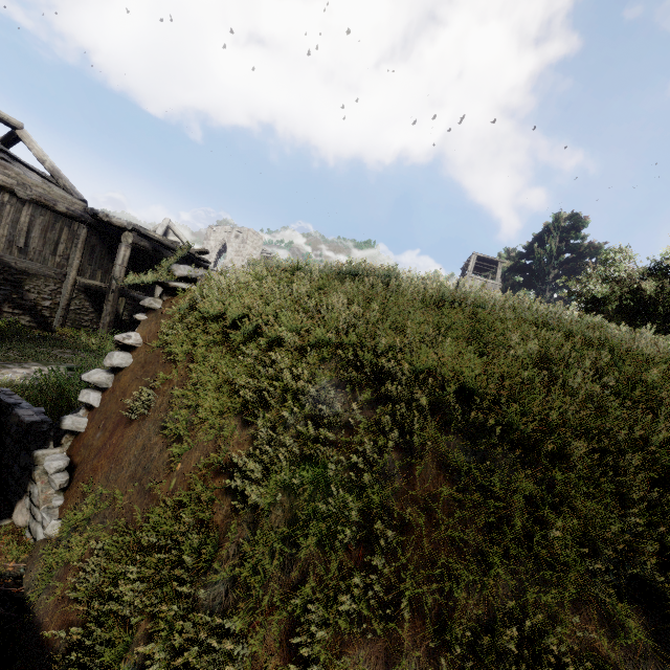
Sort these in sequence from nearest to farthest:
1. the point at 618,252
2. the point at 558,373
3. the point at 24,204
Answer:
the point at 558,373 → the point at 24,204 → the point at 618,252

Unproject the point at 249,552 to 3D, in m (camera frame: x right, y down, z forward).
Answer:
(-0.50, 1.27, 1.96)

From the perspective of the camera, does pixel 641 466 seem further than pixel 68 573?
No

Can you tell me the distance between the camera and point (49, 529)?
293 centimetres

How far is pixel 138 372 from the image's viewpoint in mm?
3732

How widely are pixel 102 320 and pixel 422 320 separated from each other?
1388 cm

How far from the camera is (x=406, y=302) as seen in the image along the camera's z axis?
124 inches

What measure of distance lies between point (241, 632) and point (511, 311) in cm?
299

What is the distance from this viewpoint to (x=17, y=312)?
11836 millimetres

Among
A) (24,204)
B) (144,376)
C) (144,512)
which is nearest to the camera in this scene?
(144,512)

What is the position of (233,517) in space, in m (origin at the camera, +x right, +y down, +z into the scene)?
(-0.64, 1.16, 2.12)

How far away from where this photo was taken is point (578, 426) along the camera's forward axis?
1.87 metres

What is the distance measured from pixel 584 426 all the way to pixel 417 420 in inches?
36.2

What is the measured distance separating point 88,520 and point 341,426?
2.33 m

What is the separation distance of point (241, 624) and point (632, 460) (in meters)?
2.17

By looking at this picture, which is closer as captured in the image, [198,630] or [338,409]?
[198,630]

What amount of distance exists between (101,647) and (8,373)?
310 inches

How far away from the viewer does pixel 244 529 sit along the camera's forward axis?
206cm

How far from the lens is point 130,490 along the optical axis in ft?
8.89

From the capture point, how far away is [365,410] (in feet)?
7.79

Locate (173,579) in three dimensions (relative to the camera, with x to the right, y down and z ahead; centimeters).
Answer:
(-91, 137, 188)

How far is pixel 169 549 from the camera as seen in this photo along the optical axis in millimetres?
2105

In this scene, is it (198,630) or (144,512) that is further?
(144,512)
